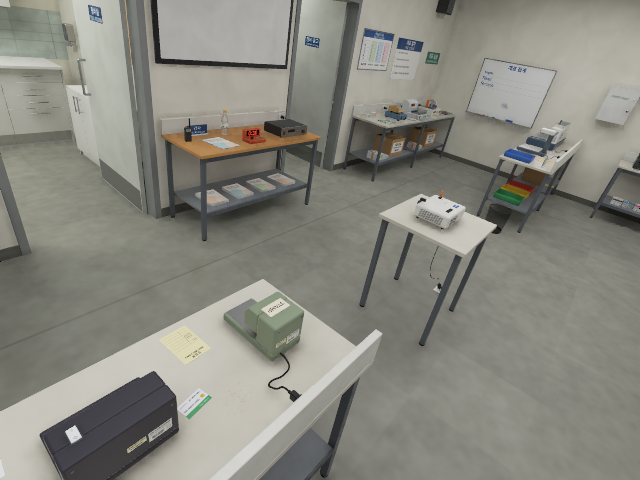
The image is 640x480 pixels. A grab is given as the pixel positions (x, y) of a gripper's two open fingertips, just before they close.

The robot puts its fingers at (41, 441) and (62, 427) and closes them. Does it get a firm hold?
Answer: No

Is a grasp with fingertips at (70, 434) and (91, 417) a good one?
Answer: No

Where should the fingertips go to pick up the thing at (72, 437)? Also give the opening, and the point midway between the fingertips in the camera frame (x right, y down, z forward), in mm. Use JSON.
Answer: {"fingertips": [[62, 441], [84, 430]], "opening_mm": 39, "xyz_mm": [-529, 421, 767]}

